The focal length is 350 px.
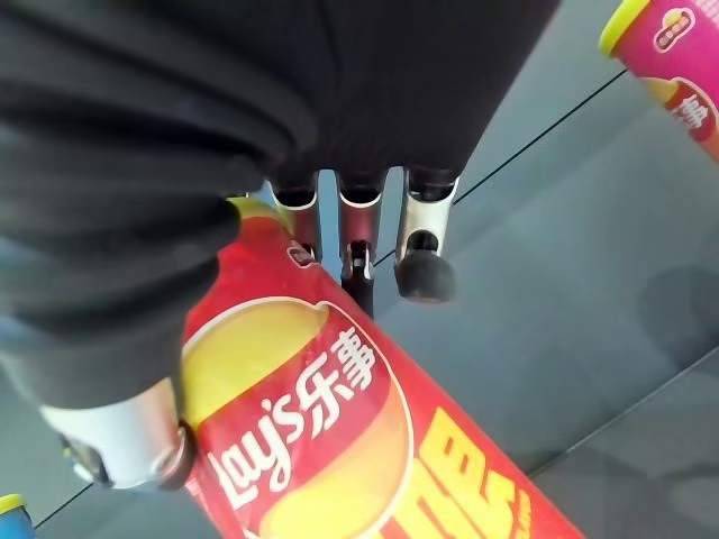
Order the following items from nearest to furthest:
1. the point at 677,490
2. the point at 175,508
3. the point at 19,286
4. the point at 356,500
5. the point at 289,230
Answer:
the point at 19,286 < the point at 356,500 < the point at 289,230 < the point at 677,490 < the point at 175,508

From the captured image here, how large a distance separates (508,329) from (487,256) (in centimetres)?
6.3

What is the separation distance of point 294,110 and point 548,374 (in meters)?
0.304

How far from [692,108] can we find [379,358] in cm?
18.6

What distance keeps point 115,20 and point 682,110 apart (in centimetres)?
22.1

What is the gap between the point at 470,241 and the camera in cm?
30.1

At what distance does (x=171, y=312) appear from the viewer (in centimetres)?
6.2

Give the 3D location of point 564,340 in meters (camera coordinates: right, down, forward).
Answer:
(0.178, 0.043, 0.286)

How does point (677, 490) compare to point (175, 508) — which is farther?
point (175, 508)

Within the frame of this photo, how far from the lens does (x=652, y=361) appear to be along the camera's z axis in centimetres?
27.3

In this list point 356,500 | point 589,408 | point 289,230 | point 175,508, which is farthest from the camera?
point 175,508

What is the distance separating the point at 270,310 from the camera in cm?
9.4

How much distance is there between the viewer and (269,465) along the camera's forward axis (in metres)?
0.082

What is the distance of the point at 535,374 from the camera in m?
0.291

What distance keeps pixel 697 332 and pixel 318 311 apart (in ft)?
1.063

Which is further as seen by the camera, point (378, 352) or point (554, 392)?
point (554, 392)

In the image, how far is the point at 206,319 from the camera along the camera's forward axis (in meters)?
0.092

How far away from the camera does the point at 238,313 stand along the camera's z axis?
0.305ft

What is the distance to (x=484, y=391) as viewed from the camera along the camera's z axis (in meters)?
0.300

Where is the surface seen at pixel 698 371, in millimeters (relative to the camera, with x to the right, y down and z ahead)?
(269, 64, 266)

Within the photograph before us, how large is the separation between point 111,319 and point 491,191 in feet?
0.990

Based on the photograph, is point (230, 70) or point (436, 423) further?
point (436, 423)

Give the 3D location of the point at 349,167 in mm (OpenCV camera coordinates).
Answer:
(2, -33, 99)
